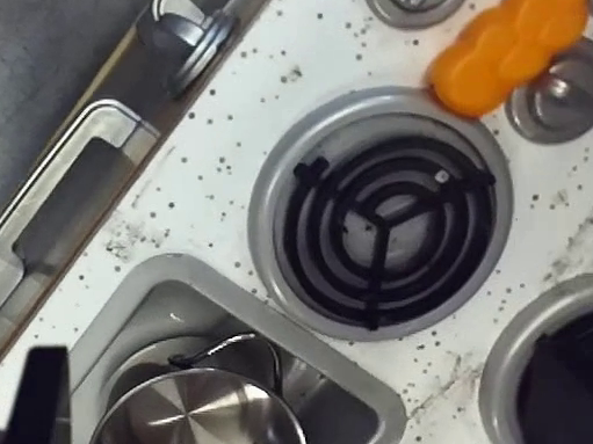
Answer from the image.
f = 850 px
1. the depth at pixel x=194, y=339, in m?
0.49 metres
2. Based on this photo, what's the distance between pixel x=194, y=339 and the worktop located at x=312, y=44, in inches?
7 inches
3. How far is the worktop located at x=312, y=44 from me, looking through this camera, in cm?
43 centimetres
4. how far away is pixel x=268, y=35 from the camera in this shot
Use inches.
17 inches
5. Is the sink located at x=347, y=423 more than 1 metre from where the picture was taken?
No
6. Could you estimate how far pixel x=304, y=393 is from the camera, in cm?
52 centimetres
